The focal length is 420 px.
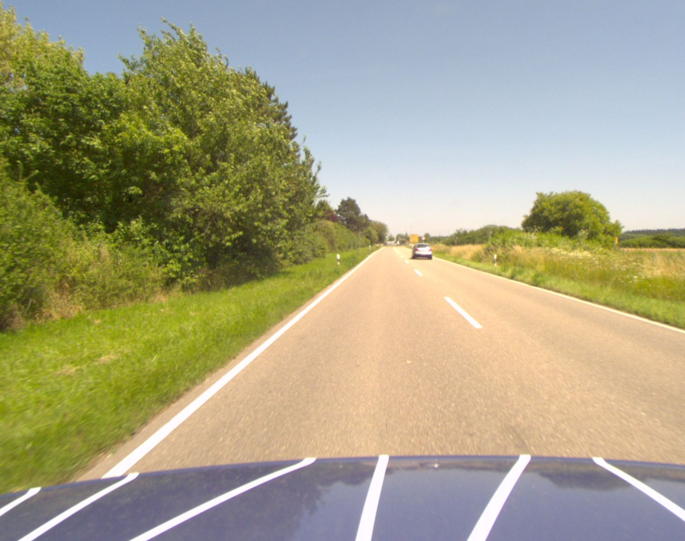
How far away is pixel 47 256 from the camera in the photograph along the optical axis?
9.62 metres

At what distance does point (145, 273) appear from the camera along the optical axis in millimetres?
13743

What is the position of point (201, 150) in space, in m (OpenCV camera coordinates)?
(-4.95, -4.33, 15.42)

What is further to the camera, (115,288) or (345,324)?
(115,288)

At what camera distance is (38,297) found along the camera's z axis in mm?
9963

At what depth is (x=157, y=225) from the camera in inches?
701

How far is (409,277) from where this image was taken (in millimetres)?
19081

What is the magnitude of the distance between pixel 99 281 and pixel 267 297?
453cm

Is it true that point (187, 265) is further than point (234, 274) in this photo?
No

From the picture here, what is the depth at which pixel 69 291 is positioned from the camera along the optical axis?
1173 cm

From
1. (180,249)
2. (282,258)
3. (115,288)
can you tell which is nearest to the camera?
(115,288)

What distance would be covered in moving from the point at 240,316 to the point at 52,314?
4.50 m

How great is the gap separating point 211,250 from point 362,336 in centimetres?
1210

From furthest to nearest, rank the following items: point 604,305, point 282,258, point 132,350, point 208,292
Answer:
1. point 282,258
2. point 208,292
3. point 604,305
4. point 132,350

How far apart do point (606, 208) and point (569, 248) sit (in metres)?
8.69

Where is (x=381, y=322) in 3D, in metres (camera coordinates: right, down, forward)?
(0.87, 1.07, 8.67)

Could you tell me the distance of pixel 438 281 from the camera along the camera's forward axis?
17.2 metres

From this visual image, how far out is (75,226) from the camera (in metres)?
13.6

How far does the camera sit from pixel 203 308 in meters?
13.0

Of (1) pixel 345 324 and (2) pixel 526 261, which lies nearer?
(1) pixel 345 324

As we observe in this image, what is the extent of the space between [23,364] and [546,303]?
1116 centimetres

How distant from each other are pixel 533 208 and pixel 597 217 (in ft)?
16.4

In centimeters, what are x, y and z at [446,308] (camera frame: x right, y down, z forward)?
(260, 92, 1007)
